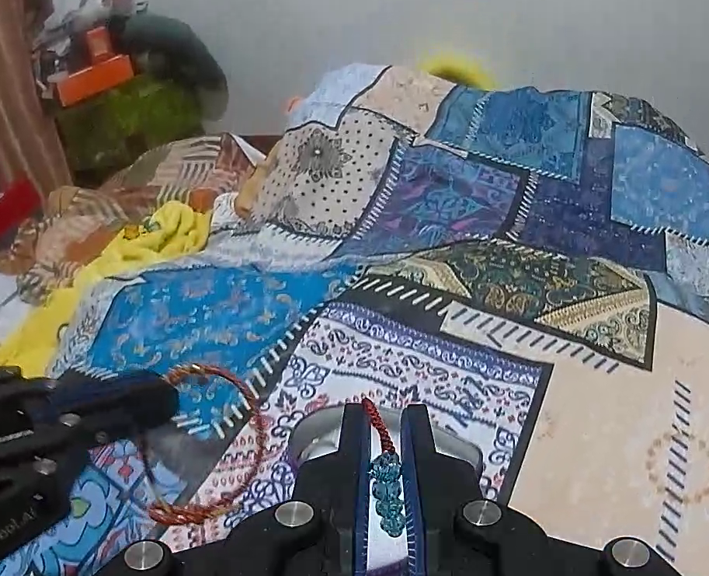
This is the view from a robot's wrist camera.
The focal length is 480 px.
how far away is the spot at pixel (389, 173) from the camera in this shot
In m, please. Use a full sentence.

From where the picture was taken, the spot at pixel (389, 173) is about 0.688 m away.

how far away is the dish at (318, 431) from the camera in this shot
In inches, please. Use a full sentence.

In camera coordinates, the dish at (318, 431) has a depth of 9.7 in.

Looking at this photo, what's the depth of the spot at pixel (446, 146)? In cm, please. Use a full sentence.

Looking through the camera, the spot at pixel (446, 146) is about 69.9 cm away.

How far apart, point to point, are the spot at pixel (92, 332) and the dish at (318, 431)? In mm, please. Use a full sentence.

The actual distance between the spot at pixel (92, 332) and the dish at (318, 431) is close to 300 mm.

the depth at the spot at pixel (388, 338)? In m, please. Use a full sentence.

The spot at pixel (388, 338) is at a depth of 0.341 m.

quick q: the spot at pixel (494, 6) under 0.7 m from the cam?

no

